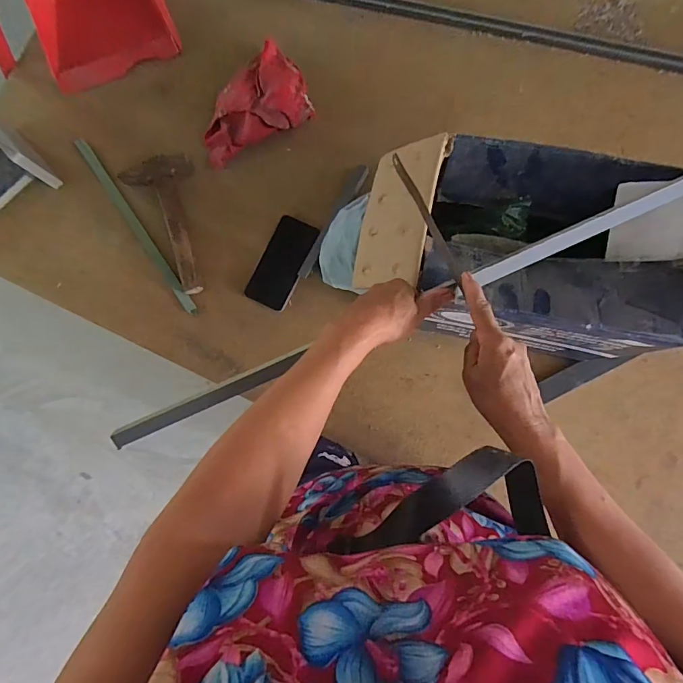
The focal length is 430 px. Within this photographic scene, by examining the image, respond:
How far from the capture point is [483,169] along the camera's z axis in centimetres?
51.4

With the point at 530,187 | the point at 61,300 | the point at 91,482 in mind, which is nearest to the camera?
the point at 530,187

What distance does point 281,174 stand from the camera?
72.7cm

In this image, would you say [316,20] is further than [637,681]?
Yes

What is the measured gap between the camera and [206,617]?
0.201 metres

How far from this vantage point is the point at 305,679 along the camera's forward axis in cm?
17.7

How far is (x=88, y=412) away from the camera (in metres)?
1.224

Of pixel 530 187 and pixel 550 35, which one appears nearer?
pixel 530 187

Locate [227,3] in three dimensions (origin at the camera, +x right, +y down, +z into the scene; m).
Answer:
(-0.201, -0.593, 0.754)

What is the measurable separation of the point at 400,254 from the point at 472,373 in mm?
166

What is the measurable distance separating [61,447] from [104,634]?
1216 mm

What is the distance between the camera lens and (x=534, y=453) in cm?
37.2

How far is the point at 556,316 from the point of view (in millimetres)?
473

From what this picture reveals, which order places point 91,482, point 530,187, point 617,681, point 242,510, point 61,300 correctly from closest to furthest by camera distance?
point 617,681 → point 242,510 → point 530,187 → point 61,300 → point 91,482

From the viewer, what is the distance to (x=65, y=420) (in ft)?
4.022

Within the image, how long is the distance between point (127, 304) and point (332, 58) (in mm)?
588

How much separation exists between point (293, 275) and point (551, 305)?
0.402m

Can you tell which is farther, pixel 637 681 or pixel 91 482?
pixel 91 482

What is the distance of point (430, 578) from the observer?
0.240 m

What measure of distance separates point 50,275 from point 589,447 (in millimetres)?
928

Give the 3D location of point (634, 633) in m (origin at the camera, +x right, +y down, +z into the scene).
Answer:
(0.141, 0.140, 0.207)

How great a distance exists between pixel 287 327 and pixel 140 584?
0.486 m

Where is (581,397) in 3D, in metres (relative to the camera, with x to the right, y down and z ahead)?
(0.378, 0.089, 0.677)
